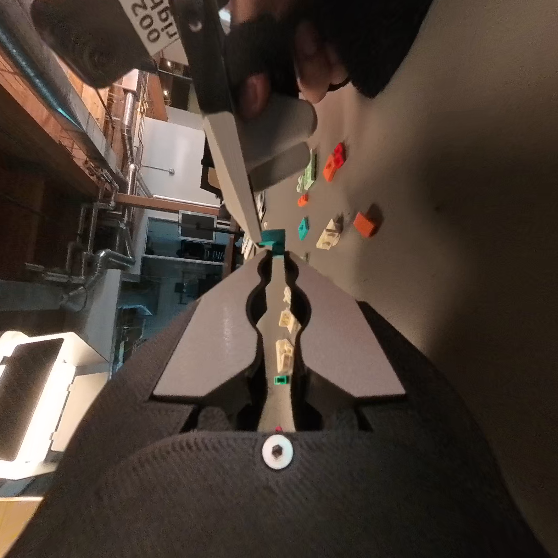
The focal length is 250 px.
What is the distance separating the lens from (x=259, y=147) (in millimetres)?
135

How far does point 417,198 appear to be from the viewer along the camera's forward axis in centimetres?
11.1

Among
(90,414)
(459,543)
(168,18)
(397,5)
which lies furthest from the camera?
(168,18)

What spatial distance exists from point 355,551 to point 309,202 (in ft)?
0.760

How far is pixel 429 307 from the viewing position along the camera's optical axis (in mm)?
99

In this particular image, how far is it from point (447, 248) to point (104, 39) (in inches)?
8.84

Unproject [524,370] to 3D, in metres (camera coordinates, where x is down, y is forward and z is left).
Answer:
(0.024, 0.068, -0.067)

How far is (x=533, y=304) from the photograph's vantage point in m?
0.068

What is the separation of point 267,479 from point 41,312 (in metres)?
4.981

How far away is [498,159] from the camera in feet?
0.262

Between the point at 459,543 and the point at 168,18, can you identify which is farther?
the point at 168,18

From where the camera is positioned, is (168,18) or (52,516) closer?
(52,516)

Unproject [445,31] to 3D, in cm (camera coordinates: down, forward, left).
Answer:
(-10.2, 10.3, -6.9)

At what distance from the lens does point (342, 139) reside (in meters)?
0.184

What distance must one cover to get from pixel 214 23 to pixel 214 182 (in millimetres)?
2704

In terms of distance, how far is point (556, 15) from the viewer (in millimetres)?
68

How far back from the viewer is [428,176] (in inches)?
4.16
